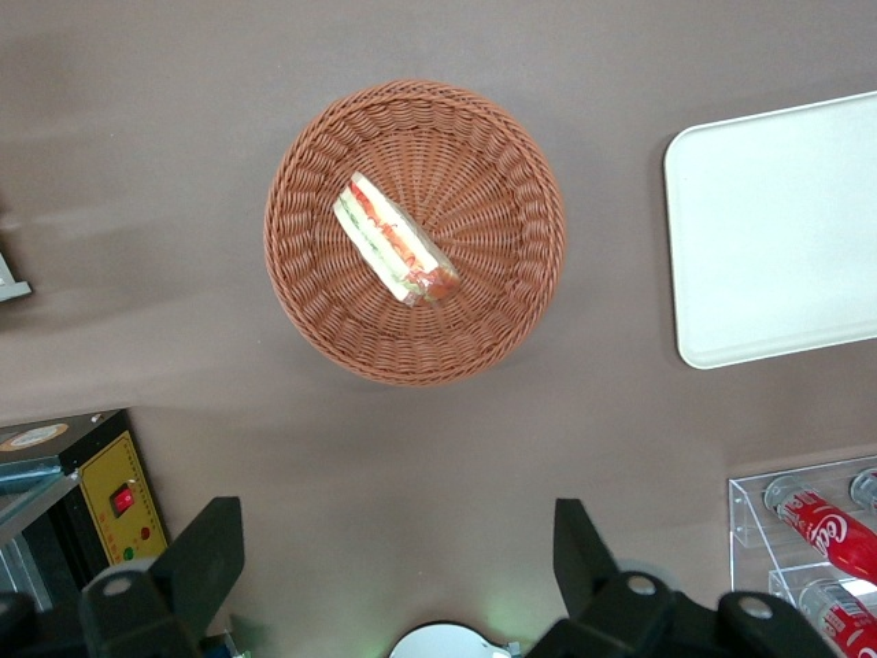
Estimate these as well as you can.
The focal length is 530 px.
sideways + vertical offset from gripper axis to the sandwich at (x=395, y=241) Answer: left by 2.8 cm; up by 8.3 cm
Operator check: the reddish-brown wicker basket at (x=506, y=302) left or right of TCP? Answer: right
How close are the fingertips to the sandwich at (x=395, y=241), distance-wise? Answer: 33.8 cm
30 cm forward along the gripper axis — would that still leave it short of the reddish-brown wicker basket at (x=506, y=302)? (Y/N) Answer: Y
